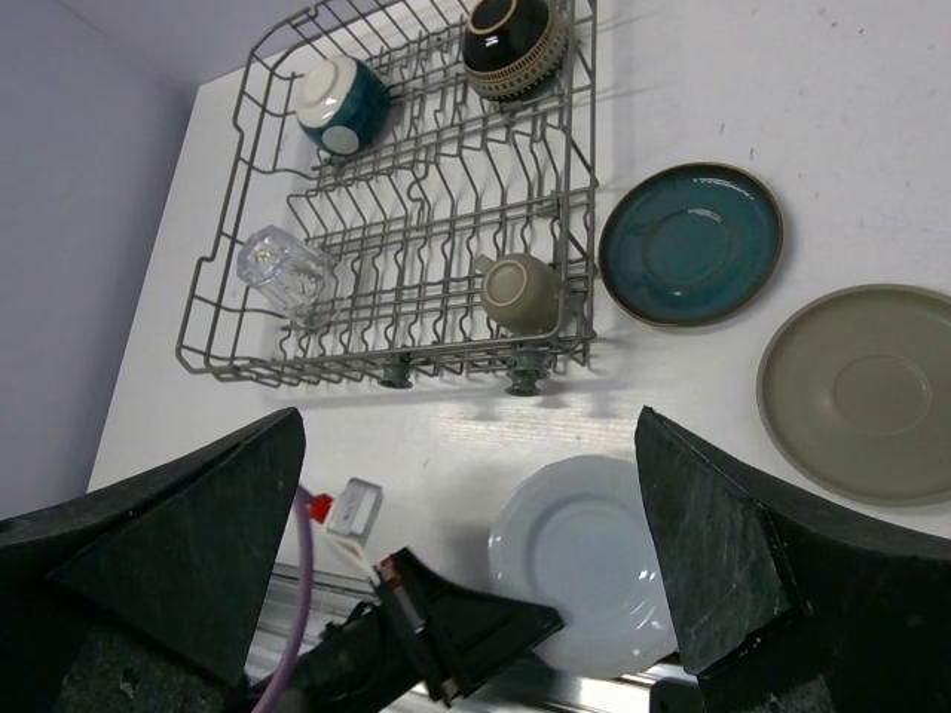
How far must the arm move sideways so the gripper is aligned with the teal plate at 691,241, in mm?

Right by 166 millimeters

Which direction, left or right, aligns the end effector with the mug at 520,290?

Right

How far forward until the jaws are level with the mug at 520,290, in mm?

About 253 millimeters

Ignoring left-right and up-down, how far ahead of the fingers along the gripper's axis is the teal plate at 691,241, in mm?

About 287 millimeters

